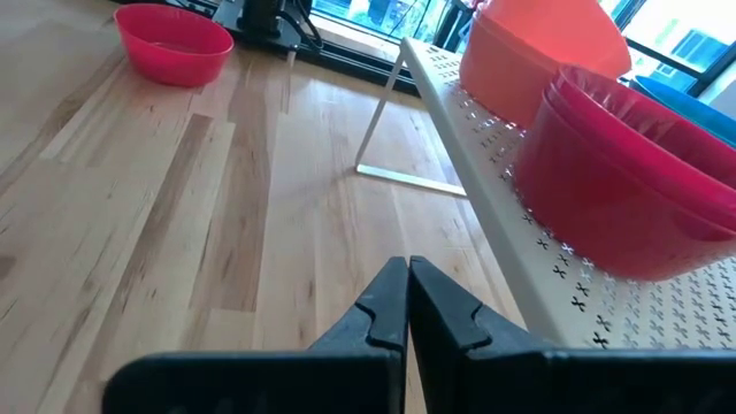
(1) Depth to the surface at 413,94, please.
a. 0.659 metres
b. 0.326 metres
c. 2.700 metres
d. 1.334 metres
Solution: a
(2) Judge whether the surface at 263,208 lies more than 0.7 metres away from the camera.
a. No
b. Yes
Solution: a
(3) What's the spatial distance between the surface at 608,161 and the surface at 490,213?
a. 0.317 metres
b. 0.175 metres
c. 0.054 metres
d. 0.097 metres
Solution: c
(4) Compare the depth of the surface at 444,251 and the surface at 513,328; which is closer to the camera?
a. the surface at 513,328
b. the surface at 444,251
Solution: a
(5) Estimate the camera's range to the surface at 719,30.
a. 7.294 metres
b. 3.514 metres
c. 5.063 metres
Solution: b
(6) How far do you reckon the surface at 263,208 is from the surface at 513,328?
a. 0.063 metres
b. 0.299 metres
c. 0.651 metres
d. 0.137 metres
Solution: b
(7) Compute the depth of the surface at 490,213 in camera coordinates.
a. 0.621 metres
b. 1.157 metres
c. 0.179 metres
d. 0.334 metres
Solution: c
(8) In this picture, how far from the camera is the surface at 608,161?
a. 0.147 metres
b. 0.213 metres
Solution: a
